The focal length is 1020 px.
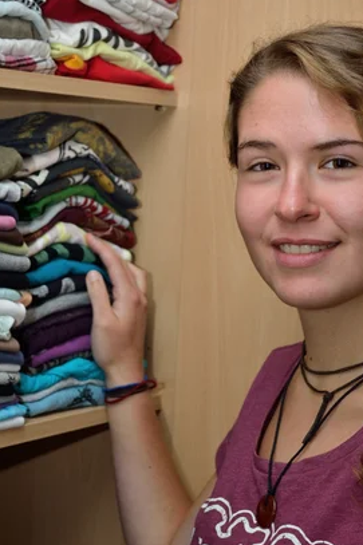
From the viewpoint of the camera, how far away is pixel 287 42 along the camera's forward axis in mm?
1209

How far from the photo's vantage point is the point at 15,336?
1435 millimetres

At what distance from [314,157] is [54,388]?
540 mm

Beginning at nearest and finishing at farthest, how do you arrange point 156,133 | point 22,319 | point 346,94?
point 346,94 → point 22,319 → point 156,133

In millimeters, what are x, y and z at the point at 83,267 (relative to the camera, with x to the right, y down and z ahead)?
(-148, -8, 1537)

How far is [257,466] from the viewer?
4.18 feet

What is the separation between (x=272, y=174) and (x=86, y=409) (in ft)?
1.67

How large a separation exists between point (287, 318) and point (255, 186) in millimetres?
369

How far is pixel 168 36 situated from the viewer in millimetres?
1635

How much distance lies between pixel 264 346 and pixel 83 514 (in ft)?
1.52

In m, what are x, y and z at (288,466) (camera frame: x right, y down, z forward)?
(0.13, 0.23, 1.22)

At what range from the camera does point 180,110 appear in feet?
5.33

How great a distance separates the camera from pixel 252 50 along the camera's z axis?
4.91 ft

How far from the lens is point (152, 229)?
168cm

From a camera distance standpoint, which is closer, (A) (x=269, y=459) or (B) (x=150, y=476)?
(A) (x=269, y=459)

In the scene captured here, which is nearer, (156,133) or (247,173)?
(247,173)

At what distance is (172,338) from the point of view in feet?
5.47

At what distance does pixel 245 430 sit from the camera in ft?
4.47

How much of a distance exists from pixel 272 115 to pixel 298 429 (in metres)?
0.39

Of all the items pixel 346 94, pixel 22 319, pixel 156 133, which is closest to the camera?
pixel 346 94

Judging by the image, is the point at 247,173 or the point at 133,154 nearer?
the point at 247,173

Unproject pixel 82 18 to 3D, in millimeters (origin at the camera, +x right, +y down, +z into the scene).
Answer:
(-143, -367, 1447)

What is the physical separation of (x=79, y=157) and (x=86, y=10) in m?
0.22
